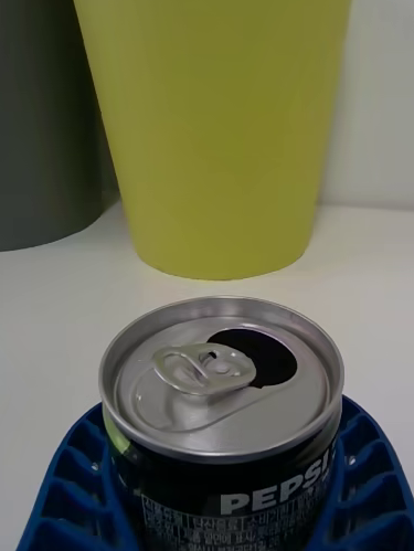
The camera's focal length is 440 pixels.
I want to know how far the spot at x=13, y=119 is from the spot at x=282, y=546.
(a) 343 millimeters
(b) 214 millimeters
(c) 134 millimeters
(a)

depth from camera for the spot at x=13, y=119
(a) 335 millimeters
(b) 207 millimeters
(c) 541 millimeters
(a)

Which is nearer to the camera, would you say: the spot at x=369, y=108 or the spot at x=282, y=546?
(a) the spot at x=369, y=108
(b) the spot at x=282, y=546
(b)

